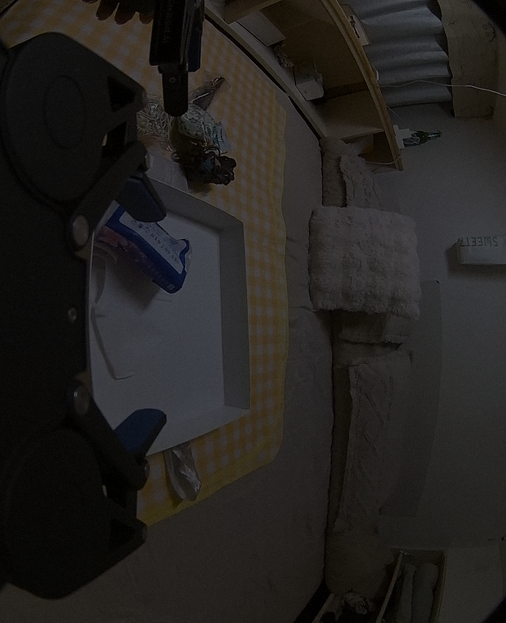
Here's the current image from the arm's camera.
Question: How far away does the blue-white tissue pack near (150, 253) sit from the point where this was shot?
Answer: 11.4 in

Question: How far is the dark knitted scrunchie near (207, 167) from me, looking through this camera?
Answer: 16.0 in

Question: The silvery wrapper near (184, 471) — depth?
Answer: 14.6 in

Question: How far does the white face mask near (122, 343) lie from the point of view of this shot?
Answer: 12.9 in

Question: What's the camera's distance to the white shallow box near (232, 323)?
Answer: 18.7 in

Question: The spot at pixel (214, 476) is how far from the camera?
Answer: 17.7 in

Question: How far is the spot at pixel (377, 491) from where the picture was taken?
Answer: 34.8 in

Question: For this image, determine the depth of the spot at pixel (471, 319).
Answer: 37.2 in

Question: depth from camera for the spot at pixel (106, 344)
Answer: 12.0 in

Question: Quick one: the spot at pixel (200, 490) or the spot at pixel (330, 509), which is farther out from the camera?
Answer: the spot at pixel (330, 509)

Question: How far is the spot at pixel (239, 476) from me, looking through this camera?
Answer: 19.9 in

